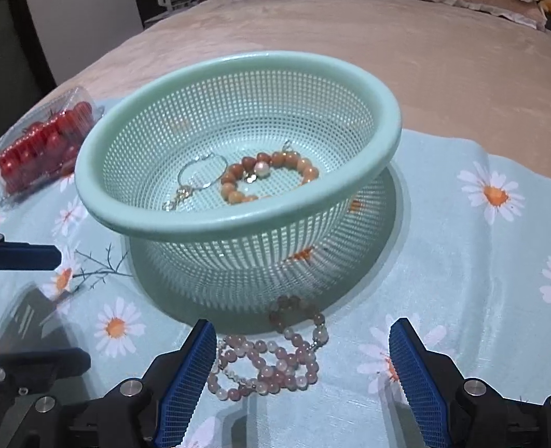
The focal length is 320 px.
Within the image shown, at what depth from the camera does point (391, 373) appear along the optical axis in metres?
0.15

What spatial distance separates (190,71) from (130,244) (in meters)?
0.15

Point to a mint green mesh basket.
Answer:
(367, 101)

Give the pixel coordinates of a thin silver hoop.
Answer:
(201, 171)

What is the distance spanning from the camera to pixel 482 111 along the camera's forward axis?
29.0 cm

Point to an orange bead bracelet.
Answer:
(264, 170)

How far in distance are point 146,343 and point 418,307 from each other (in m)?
0.16

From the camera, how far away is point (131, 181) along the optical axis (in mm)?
228

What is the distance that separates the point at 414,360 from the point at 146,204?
0.710ft

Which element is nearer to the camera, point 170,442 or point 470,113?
point 170,442

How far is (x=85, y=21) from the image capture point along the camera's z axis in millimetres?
1454

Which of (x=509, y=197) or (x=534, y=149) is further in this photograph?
(x=534, y=149)

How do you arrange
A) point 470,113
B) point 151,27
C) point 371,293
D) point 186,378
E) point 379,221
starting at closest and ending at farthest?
point 186,378 → point 371,293 → point 379,221 → point 470,113 → point 151,27

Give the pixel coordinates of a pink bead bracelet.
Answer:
(271, 355)

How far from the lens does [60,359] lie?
0.368 feet

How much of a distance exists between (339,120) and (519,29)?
3.151 feet

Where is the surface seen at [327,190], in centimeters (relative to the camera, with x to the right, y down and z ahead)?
(2.1, -1.4, 12.8)

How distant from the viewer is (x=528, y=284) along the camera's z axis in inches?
6.00

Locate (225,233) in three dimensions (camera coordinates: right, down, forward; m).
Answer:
(-0.020, 0.004, 0.124)

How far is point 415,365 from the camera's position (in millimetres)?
86

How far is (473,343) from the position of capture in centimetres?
14.4

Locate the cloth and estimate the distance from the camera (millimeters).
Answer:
[533,314], 140 millimeters
